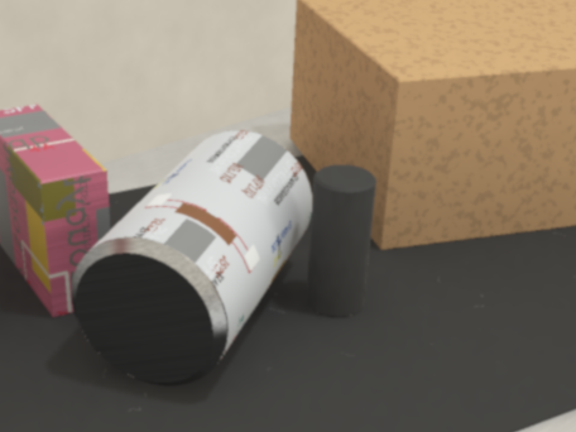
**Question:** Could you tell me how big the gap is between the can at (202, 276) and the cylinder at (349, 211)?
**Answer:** 7 millimeters

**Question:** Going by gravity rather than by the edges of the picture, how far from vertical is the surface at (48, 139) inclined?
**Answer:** 90 degrees

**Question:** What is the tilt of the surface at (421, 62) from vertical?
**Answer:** 90 degrees

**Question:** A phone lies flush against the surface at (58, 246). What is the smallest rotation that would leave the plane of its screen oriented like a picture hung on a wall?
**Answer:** 0 degrees

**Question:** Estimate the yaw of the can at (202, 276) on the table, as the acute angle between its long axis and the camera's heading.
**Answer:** 16 degrees

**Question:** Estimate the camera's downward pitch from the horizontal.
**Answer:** 27 degrees

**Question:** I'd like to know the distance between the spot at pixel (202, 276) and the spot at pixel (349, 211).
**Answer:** 84 millimeters

